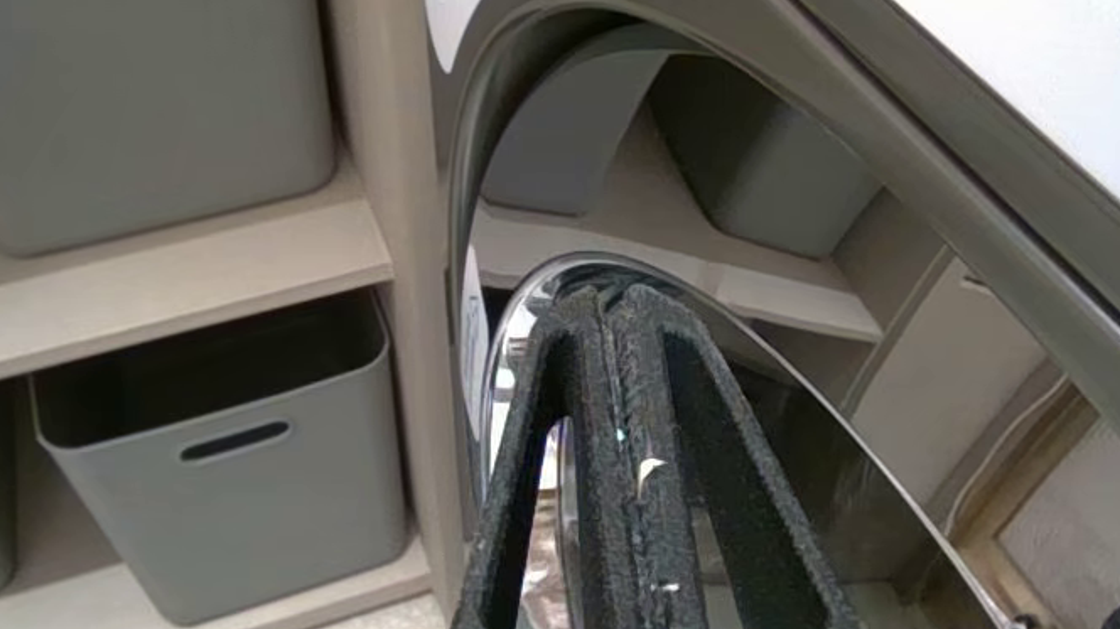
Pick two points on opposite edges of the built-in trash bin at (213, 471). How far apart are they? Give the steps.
Actual span ≈ 24.1 cm
Endpoints: (86, 504), (395, 425)
Apparent span = √((395 - 86)² + (504 - 425)²) = 319 px
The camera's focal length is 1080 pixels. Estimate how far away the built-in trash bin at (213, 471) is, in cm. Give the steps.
Depth = focal length × actual span / apparent span = 1080 × 24.1 / 319 = 81.6 cm
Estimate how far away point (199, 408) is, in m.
0.92
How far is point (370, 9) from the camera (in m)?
0.55
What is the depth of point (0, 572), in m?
1.00
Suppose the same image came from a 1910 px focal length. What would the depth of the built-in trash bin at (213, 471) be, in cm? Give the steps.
Depth = focal length × actual span / apparent span = 1910 × 24.1 / 319 = 144.3 cm
